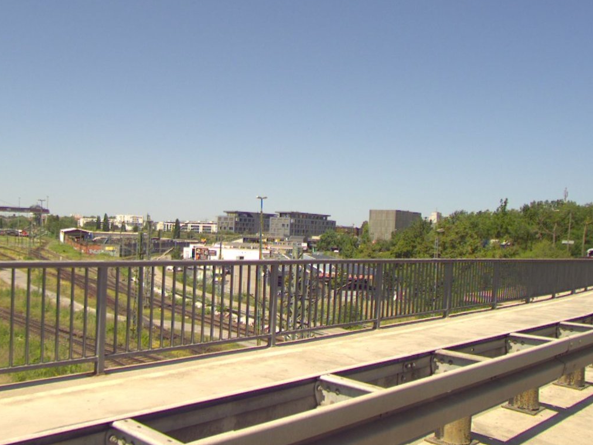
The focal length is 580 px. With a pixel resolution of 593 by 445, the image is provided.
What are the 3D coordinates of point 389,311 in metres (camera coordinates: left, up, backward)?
(-1.31, -1.25, -8.83)

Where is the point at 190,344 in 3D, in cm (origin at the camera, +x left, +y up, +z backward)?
(918, -1012, -4929)

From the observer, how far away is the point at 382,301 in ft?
28.6

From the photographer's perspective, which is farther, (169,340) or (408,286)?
(169,340)

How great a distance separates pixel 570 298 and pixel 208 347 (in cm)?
3643

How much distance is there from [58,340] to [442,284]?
39.4 m

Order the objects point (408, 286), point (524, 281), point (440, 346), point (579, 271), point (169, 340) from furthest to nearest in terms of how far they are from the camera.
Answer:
point (169, 340)
point (579, 271)
point (524, 281)
point (408, 286)
point (440, 346)

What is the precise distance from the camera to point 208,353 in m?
46.9

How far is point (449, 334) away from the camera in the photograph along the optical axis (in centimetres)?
861

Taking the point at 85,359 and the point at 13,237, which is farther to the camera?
the point at 13,237

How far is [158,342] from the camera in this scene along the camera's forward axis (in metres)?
49.1

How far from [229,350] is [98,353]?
35.1 feet

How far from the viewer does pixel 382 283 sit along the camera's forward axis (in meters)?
8.67

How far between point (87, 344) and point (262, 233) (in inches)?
685

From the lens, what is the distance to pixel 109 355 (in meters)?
43.8

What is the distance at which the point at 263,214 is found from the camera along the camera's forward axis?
156 ft

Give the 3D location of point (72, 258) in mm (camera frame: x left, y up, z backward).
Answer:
(1913, -292, -4734)

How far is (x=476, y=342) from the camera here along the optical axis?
322 inches

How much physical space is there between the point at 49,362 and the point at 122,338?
45.7 ft

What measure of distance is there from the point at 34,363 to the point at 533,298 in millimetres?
31670

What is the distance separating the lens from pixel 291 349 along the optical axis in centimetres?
3119

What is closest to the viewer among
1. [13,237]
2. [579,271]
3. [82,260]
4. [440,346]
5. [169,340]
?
[82,260]

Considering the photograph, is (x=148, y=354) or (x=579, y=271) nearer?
(x=579, y=271)
